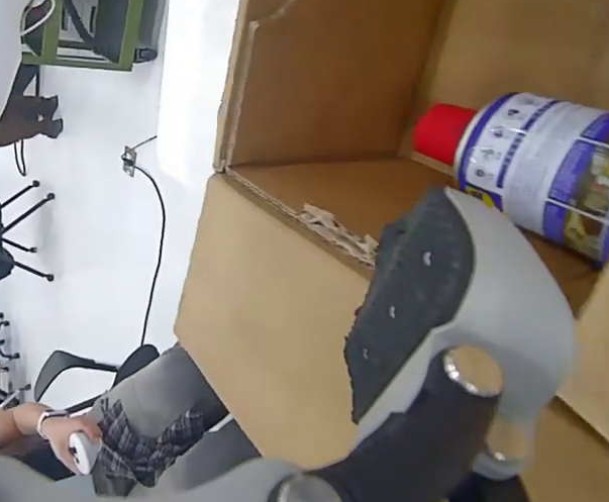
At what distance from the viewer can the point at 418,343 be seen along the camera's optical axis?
8.8 cm

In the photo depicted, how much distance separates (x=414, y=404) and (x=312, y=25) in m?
0.26

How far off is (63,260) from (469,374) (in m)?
3.08

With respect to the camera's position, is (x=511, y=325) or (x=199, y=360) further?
(x=199, y=360)

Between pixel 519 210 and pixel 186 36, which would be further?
pixel 186 36

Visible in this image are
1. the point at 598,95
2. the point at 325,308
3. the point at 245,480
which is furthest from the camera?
the point at 598,95

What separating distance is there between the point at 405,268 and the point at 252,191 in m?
0.18

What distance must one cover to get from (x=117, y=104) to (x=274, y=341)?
211.3cm

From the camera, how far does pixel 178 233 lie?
1781 millimetres

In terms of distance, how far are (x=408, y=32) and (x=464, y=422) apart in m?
0.31

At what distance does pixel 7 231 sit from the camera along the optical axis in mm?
3313

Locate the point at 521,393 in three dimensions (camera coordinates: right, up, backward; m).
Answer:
(0.033, -0.022, -0.089)

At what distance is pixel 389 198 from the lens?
0.28 meters

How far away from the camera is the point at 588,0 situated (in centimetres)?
27.9

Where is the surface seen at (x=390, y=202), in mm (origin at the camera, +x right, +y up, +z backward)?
(44, 26, -277)

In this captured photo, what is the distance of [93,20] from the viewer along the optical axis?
5.592 ft

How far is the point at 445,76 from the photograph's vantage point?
34.3 centimetres

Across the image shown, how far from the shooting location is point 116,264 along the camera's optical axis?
2.21 meters

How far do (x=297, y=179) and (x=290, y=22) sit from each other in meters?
0.09

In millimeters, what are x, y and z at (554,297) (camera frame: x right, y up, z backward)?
(39, -7, -92)

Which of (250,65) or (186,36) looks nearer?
(250,65)

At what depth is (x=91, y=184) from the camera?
7.786ft

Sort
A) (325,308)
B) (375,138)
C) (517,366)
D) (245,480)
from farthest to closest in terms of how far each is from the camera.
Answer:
(375,138), (325,308), (517,366), (245,480)
